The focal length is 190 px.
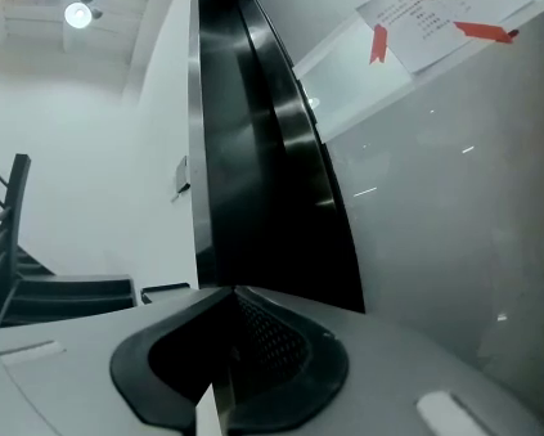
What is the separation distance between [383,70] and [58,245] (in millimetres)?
3766

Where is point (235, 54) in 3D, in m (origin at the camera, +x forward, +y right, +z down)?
(0.447, -0.088, -0.479)

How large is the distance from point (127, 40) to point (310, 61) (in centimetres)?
520.6

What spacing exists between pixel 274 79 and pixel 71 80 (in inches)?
189.21

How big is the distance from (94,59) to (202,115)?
17.282ft

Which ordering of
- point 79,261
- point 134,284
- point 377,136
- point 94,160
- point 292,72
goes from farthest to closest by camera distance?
point 94,160 > point 79,261 > point 134,284 > point 292,72 > point 377,136

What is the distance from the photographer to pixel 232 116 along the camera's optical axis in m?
0.372

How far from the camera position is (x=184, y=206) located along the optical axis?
51.1cm

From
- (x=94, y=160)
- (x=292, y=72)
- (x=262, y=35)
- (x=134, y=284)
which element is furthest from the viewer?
(x=94, y=160)

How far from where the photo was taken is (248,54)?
49.0cm

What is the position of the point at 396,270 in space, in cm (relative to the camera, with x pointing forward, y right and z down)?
(30.7, 20.9, 9.0)

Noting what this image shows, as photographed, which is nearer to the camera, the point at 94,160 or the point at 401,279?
the point at 401,279

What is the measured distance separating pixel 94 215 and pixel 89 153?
3.648ft

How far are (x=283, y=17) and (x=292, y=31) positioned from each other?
96 millimetres

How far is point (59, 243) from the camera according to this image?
1870 millimetres

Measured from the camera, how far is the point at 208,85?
349 mm

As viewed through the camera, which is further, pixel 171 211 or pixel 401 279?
pixel 171 211

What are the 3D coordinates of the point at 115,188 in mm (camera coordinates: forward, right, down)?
(2518, -2558, -430)

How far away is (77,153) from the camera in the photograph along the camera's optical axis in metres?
2.127

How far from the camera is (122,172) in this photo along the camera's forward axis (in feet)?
8.593

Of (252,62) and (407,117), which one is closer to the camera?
(407,117)

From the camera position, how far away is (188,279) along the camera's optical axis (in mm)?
492

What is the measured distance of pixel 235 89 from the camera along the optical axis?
1.325 ft
